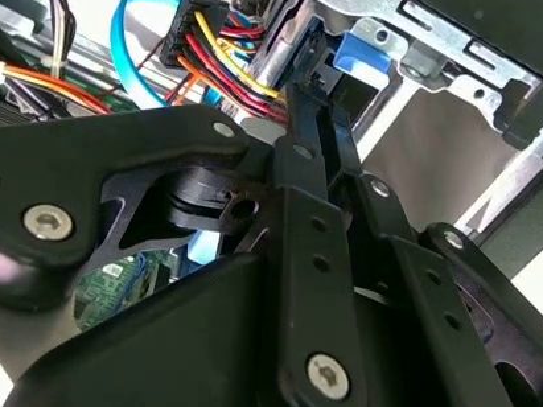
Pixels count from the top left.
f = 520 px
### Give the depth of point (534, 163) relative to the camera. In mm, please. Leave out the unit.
158

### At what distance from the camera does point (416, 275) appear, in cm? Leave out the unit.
9.4

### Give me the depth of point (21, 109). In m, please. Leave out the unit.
0.291

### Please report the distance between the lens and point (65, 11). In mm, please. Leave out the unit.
246

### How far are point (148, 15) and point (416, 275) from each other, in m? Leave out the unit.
0.258

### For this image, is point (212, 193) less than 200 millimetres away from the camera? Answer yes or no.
Yes

